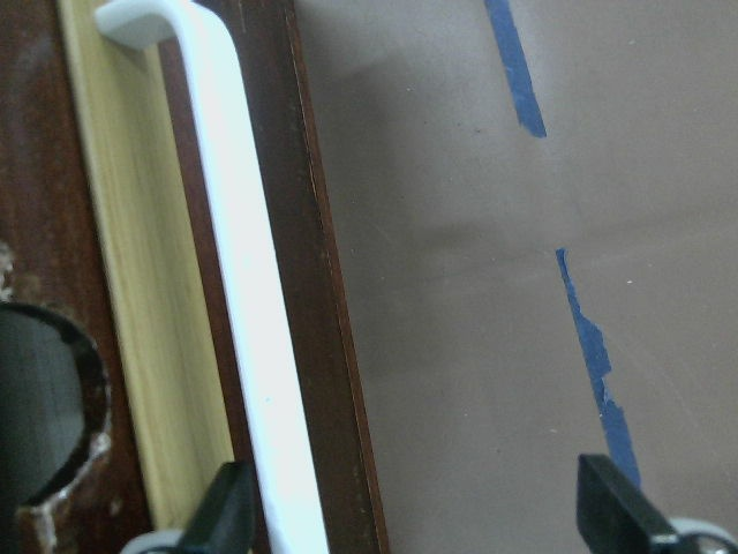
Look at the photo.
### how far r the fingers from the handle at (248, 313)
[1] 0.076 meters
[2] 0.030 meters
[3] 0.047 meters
1

